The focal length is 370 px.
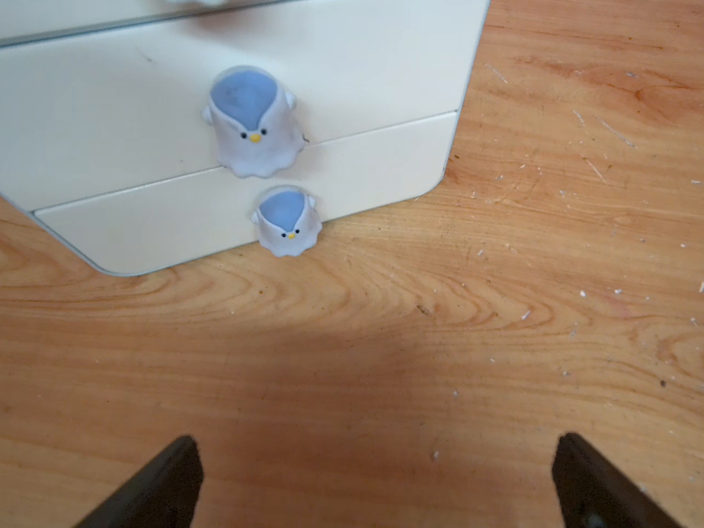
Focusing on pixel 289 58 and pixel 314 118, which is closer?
pixel 289 58

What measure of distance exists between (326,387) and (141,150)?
111 millimetres

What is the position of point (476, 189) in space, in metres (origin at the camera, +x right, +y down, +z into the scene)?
(0.073, -0.041, 0.207)

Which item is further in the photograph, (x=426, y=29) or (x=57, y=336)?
(x=57, y=336)

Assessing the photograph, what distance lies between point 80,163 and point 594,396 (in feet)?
0.703

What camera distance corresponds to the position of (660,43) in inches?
10.46

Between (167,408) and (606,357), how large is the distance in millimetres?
194

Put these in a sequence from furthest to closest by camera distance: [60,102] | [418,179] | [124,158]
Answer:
[418,179], [124,158], [60,102]

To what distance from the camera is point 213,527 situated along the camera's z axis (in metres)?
0.144

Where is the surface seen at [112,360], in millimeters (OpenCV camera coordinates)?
(-105, 39, 172)

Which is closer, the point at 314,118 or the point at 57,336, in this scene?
the point at 314,118

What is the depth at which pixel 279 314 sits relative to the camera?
177 millimetres

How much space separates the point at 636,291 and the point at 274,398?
7.12 inches

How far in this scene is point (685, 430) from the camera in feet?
0.487

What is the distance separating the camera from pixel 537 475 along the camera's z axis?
145 mm

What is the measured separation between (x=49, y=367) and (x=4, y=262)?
0.215ft

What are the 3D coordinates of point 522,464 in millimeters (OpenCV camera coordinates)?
(69, 75, 147)

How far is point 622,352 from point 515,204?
0.086 metres

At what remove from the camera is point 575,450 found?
0.085 meters

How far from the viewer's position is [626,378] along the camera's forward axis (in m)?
0.159

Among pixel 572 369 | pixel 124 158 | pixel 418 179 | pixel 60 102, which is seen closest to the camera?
pixel 60 102

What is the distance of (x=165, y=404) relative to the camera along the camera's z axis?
0.534 ft

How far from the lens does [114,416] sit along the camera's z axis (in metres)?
0.162
